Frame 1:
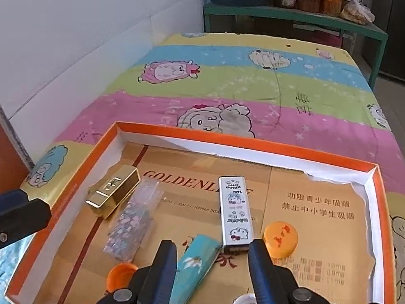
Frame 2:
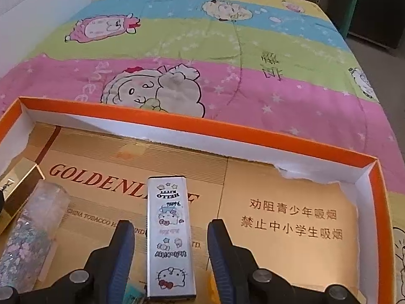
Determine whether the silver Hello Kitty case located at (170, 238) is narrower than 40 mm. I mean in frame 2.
Yes

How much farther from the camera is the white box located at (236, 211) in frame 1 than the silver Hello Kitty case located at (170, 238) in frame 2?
75 mm

